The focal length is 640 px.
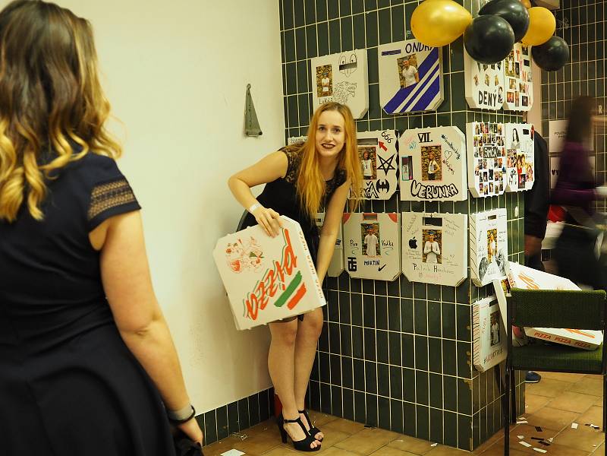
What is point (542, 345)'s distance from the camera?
2.89 m

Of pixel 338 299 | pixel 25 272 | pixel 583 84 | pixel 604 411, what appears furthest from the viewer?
pixel 583 84

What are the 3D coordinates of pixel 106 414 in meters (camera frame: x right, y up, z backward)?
(-0.37, -0.35, -1.21)

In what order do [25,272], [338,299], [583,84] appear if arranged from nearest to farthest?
1. [25,272]
2. [338,299]
3. [583,84]

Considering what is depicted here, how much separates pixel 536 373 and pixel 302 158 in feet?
7.00

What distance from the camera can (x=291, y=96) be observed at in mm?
3516

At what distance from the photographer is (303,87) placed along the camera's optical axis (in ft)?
11.4

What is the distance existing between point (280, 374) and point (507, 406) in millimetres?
1061

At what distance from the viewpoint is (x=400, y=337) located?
10.4 ft

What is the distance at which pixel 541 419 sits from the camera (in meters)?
3.32

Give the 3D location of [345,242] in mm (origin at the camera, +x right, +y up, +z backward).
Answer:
(217, -76, -3293)

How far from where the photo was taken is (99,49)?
2.64 meters

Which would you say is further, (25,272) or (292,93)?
(292,93)

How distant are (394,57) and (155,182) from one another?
1260mm

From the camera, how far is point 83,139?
1187 mm

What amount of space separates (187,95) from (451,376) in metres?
1.82

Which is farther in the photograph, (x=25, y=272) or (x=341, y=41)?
(x=341, y=41)

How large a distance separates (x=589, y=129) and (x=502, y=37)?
4.86 feet

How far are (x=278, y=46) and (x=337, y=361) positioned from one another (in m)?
1.74

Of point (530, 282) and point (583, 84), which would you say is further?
point (583, 84)

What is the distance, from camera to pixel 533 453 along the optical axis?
9.53 feet

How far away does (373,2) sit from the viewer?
310 cm

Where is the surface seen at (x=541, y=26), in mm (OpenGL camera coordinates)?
(1132, 955, -3045)
